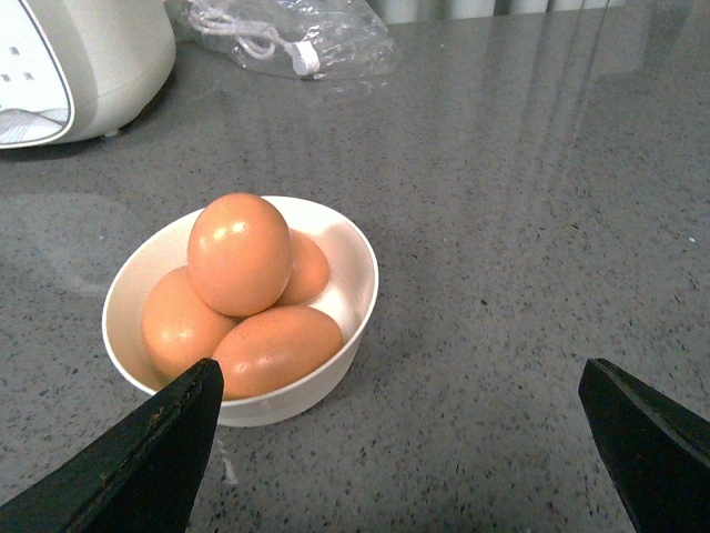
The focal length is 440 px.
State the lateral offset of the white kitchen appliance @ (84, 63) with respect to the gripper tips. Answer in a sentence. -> Relative to the jaws, the side-to-side position of the white kitchen appliance @ (84, 63) is 19.9 cm left.
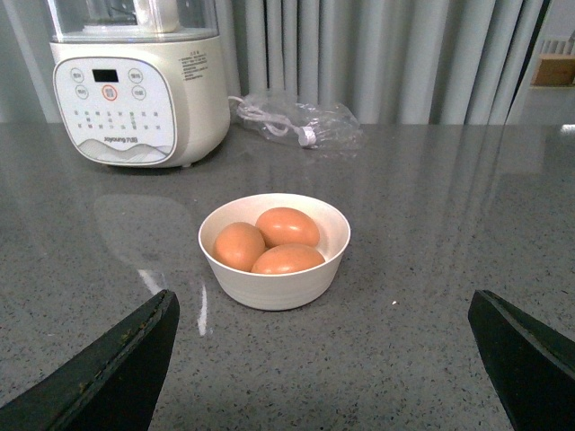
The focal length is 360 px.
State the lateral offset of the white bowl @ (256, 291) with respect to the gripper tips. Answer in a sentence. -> Relative to the jaws, the side-to-side position of the white bowl @ (256, 291) is 3.0 cm left.
